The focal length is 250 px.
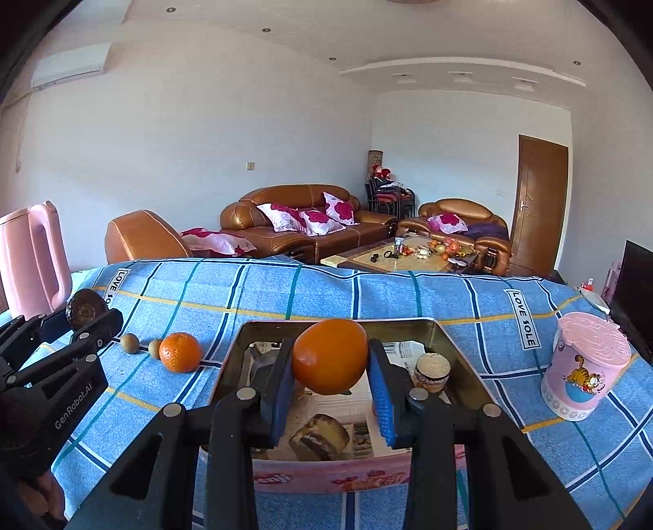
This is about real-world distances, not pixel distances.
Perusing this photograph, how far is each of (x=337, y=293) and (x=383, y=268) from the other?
1.205 metres

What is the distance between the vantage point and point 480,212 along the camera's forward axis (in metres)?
3.027

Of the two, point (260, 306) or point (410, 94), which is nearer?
point (260, 306)

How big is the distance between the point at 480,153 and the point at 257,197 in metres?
3.376

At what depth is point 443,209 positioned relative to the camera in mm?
3329

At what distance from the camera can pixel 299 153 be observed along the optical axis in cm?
291.7

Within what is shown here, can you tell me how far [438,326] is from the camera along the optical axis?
235mm

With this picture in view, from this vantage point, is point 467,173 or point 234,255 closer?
point 234,255

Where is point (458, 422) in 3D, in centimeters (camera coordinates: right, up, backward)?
(4.3, -4.7, -6.6)

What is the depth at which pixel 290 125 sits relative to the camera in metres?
2.664

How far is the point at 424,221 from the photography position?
3.167 metres

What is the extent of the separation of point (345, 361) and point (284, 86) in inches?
133.03

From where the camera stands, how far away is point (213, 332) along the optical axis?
275 millimetres

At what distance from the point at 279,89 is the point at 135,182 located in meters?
1.985

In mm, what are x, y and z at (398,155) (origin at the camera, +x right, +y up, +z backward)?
(1207, 2180, -3840)

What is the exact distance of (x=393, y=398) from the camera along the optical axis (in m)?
0.078

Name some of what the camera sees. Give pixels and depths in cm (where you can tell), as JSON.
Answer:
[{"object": "pink cartoon cup", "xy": [582, 370]}, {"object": "box", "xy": [326, 476], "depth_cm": 10.9}, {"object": "small jar", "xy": [432, 370], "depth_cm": 19.5}]

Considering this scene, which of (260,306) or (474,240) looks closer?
(260,306)
